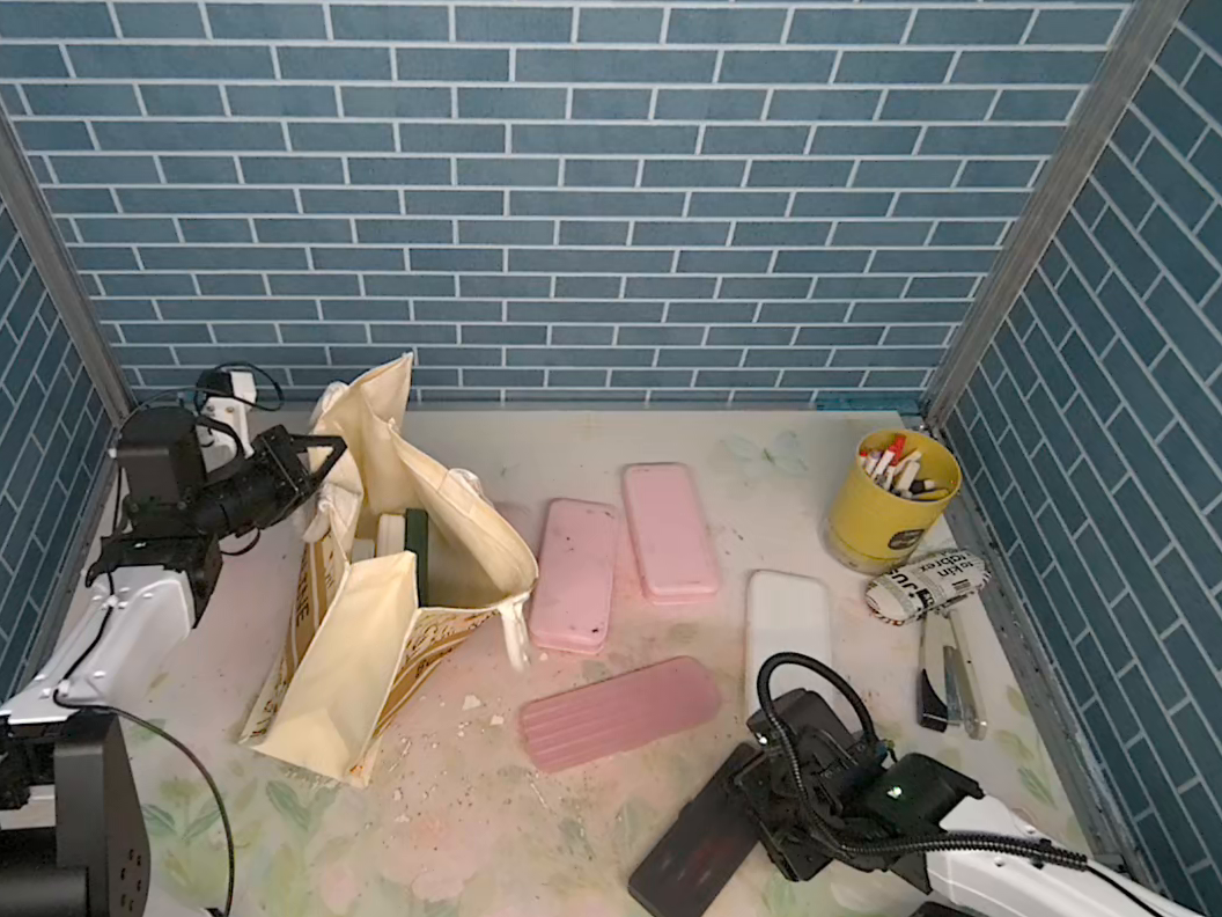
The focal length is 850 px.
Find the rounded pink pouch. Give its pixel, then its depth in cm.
(621, 710), 95.0 cm
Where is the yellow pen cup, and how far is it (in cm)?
(897, 484), 101.5 cm
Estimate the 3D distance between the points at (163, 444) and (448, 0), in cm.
52.6
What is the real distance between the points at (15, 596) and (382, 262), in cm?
59.2
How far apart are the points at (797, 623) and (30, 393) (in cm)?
96.1
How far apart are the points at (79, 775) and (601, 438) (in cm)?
88.7
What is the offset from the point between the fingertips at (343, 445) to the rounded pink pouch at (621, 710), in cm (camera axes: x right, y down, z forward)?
29.2, 29.1, 10.1
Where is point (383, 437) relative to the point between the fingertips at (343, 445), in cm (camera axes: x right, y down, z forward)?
4.2, -0.8, -1.0
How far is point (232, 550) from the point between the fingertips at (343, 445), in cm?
15.3
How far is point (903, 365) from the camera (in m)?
1.223
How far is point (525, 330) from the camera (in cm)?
116.1
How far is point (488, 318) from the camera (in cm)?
114.9
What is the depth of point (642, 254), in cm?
107.0
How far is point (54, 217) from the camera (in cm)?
102.6
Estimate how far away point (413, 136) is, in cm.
95.6
